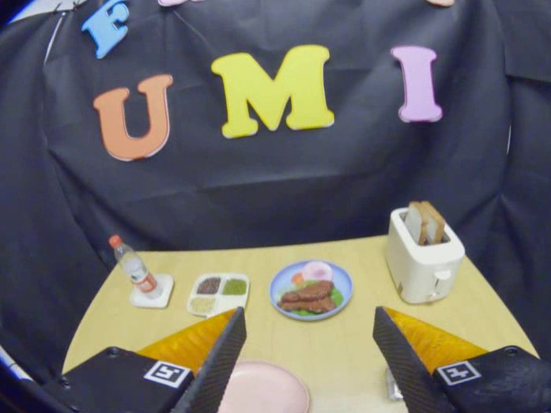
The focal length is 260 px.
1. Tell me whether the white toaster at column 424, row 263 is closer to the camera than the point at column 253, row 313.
Yes.
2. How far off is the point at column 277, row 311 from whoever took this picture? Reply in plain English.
Somewhere near 561 millimeters.
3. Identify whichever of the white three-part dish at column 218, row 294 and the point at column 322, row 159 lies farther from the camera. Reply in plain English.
Probably the point at column 322, row 159.
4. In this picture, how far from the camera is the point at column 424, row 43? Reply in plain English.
About 558 millimeters.
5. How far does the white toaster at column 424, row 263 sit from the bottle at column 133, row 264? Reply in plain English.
They're about 662 millimeters apart.
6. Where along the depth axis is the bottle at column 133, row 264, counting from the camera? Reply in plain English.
The bottle at column 133, row 264 sits about 556 millimeters away.
